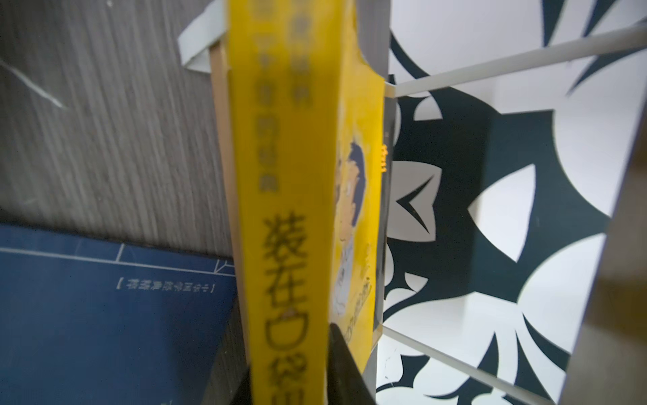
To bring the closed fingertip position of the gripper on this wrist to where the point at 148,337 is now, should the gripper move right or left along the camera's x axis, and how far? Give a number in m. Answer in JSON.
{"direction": "left", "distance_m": 0.082}

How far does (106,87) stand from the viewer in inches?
3.86

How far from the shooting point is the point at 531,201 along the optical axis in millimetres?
279

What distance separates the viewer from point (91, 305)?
9.5 centimetres

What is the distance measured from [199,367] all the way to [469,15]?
42.5 centimetres

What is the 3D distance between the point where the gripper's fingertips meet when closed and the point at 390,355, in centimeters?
41.7

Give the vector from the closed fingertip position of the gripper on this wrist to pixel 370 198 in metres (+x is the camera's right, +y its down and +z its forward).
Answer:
(0.038, -0.054, 0.054)

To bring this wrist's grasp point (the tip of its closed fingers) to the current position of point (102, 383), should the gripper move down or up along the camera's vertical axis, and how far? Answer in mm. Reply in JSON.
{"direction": "down", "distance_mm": 23}

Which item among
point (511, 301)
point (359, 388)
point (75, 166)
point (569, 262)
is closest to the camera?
point (359, 388)

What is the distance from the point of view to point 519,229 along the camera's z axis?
0.953 feet

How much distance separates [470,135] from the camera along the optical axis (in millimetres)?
299

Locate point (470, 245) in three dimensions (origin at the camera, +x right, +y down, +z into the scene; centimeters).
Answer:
(22.6, 5.5, 32.1)

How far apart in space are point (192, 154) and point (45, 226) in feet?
0.212

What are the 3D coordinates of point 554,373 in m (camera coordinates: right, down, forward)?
(0.322, 0.208, 0.299)

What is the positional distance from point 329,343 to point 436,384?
444mm

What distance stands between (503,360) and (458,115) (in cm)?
33.4

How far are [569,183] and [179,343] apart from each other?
402mm

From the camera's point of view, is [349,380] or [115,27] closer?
[349,380]

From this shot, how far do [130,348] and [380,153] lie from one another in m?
0.173

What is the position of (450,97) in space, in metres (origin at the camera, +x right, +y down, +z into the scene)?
(0.187, -0.134, 0.303)

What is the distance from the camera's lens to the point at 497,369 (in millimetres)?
339

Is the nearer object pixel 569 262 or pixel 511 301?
pixel 569 262

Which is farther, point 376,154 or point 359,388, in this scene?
point 376,154

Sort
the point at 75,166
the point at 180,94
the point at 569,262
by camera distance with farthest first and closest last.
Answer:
the point at 569,262
the point at 180,94
the point at 75,166

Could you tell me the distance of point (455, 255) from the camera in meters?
0.333

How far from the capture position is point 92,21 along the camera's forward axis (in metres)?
0.093

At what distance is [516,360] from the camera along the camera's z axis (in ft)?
1.054
